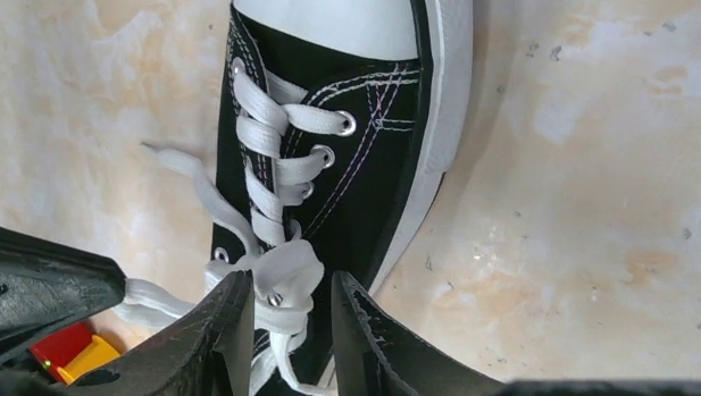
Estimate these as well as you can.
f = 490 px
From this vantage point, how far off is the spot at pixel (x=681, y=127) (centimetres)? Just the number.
15.0
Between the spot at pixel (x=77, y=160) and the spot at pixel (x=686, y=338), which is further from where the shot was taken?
spot at pixel (x=77, y=160)
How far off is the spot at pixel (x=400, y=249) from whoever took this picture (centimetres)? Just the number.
18.8
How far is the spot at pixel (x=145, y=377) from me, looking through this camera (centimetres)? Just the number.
6.8
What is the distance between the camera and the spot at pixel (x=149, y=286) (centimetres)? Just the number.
17.6
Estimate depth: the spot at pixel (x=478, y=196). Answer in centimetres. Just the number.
18.3
